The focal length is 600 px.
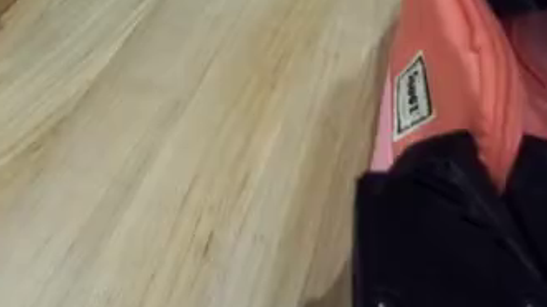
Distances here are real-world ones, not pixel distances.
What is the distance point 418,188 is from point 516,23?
0.373ft

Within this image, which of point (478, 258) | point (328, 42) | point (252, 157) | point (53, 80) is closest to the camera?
point (478, 258)

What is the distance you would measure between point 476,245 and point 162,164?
0.17m

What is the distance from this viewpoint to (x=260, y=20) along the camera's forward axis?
0.32 m

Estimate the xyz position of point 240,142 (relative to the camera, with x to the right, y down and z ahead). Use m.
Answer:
(-0.014, -0.005, 0.272)

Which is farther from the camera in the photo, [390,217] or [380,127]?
[380,127]

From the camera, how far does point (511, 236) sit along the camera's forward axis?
119 mm

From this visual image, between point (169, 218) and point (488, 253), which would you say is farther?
point (169, 218)

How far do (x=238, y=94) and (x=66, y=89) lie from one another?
0.08m

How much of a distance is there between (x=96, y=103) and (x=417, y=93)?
0.485 feet

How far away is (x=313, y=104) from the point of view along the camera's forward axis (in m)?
0.29

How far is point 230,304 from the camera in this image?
0.23m

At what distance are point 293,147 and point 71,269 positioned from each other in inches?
3.94

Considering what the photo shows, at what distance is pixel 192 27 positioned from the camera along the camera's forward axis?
1.039ft

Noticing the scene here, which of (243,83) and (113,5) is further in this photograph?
(113,5)

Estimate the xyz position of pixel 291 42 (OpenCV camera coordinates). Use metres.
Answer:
(0.010, -0.058, 0.312)

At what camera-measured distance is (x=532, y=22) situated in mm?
217

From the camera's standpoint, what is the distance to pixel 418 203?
0.431ft

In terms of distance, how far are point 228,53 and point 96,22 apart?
0.07m

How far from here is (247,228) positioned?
0.25 m

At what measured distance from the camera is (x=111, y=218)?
9.77 inches

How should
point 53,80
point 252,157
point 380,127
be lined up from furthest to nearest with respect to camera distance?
point 53,80 > point 252,157 > point 380,127

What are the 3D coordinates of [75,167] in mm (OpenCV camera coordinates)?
(-81, 5, 262)
